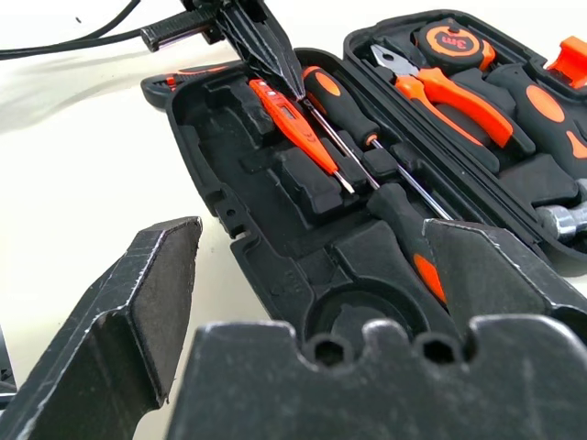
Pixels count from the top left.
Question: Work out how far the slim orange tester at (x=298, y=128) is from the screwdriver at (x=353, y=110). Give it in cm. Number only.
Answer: 4.5

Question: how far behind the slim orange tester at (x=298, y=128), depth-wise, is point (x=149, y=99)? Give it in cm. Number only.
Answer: 4.5

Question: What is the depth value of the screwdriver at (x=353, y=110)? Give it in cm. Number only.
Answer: 25.6

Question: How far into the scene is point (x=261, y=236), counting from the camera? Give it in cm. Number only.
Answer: 19.6

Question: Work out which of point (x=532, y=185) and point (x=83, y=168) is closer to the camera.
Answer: point (x=532, y=185)

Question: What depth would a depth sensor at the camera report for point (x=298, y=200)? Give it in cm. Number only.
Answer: 22.4

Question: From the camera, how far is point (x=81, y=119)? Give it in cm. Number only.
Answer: 28.9

